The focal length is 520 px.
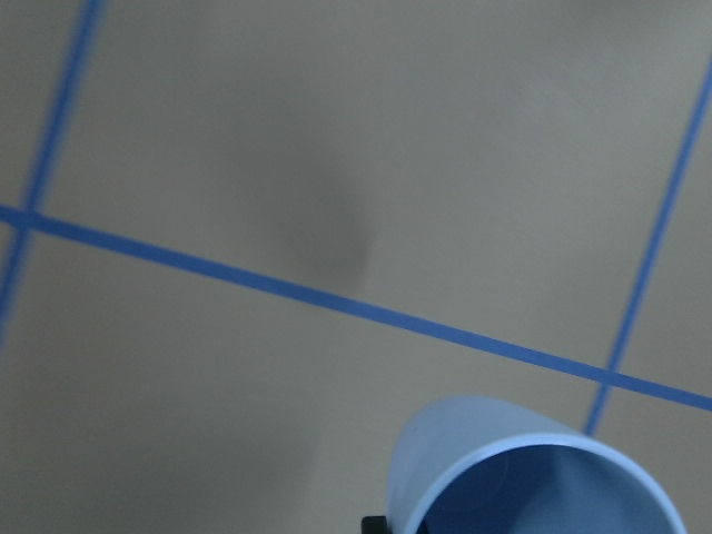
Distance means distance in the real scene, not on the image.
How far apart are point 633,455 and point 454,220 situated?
23.2 centimetres

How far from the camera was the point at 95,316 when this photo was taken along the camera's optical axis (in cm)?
30.8

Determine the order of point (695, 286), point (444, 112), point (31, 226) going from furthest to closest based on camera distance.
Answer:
point (695, 286) > point (444, 112) > point (31, 226)

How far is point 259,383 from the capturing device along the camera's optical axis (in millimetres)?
332

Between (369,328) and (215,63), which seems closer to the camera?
(215,63)

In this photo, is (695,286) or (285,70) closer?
(285,70)

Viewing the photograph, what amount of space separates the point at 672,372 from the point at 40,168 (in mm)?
449

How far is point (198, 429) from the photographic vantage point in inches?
12.91

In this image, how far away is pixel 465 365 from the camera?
0.357m

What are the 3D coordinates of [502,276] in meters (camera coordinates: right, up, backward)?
(0.100, -0.004, -0.354)

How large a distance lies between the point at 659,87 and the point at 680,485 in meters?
0.303

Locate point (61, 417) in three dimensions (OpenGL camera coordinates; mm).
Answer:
(-178, -89, -312)

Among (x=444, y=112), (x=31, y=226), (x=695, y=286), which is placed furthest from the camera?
(x=695, y=286)

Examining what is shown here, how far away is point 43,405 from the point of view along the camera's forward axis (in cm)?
30.9

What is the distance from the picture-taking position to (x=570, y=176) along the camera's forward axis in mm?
354

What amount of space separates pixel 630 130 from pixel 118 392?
14.89 inches

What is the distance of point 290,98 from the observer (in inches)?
12.35

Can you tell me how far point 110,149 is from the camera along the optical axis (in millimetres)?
299

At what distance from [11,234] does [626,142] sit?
39.5cm

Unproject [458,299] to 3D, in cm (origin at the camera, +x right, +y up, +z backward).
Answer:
(6.9, -2.0, -35.0)

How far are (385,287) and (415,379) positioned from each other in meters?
0.068

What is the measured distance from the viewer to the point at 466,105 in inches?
13.16

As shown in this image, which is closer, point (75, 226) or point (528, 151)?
point (75, 226)
